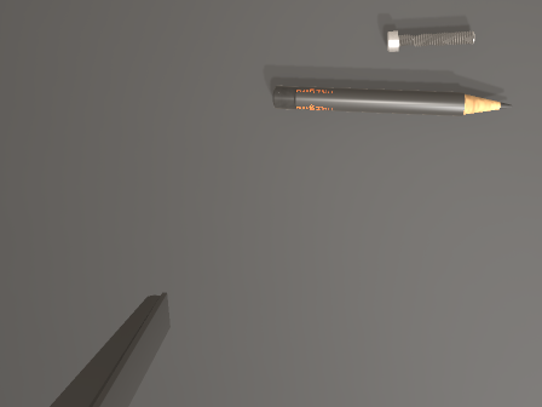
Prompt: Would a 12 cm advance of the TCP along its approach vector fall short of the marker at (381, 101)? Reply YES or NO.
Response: YES

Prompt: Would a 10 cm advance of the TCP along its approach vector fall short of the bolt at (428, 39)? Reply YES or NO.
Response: YES

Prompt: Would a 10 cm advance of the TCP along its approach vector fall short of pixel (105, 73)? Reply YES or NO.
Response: YES

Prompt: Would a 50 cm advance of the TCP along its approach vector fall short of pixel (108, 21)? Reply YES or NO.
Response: NO

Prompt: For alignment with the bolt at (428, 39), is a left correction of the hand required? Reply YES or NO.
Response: NO

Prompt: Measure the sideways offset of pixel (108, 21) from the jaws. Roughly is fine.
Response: 17 cm left

